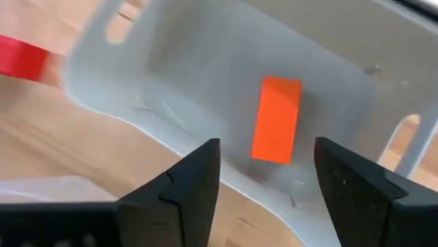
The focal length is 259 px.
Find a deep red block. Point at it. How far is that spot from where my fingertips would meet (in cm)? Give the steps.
Where the fingertips would meet: at (270, 148), depth: about 10.9 cm
Deep red block: at (13, 62), depth: about 20.3 cm
Ahead = object depth - fingertip depth = 20.3 - 10.9 = 9.4 cm
Right of the fingertips: about -19.5 cm
Down from the fingertips: about -5.1 cm
Total distance = sqrt(ahead^2 + right^2 + down^2) = sqrt(9.4^2 + (-19.5)^2 + (-5.1)^2) = 22.2 cm
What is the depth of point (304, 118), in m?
0.22
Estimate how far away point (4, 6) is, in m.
0.24
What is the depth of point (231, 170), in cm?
21.4
